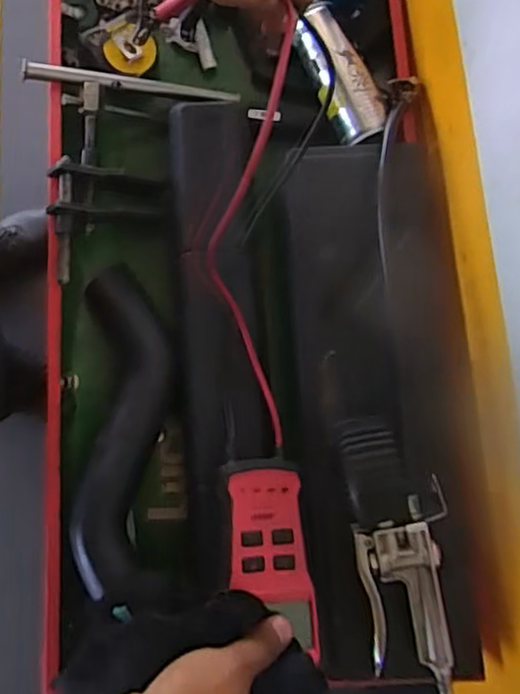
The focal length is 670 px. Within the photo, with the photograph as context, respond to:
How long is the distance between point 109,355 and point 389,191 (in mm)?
305

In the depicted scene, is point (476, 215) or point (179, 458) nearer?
point (476, 215)

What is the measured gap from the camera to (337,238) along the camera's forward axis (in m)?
0.594

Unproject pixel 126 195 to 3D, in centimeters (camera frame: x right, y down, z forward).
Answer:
(-13.0, -14.8, 63.5)

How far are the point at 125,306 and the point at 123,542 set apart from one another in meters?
0.193

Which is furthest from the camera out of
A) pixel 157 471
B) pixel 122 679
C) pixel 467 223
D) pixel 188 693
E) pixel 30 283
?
pixel 30 283

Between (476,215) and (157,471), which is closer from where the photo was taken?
(476,215)

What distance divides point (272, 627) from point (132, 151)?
1.444ft

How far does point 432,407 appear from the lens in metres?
0.560

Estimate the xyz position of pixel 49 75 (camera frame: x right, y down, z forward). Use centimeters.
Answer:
(-19.2, -24.7, 57.0)

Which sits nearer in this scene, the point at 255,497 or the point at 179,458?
the point at 255,497

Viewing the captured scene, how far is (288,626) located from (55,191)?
1.273 ft

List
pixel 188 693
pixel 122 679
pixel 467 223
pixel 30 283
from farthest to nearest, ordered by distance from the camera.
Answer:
pixel 30 283
pixel 467 223
pixel 122 679
pixel 188 693

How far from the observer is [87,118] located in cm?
57.8

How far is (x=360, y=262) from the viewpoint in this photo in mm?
591

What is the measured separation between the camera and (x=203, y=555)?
1.808ft

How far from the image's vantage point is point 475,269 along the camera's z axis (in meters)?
0.567

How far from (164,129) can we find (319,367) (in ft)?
0.949

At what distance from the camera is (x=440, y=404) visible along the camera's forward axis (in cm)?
55.9

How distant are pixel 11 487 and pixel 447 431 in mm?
809

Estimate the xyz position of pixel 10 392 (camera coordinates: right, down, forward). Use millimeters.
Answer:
(-437, 77, 1172)

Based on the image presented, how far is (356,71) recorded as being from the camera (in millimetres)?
595

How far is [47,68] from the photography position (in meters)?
0.567
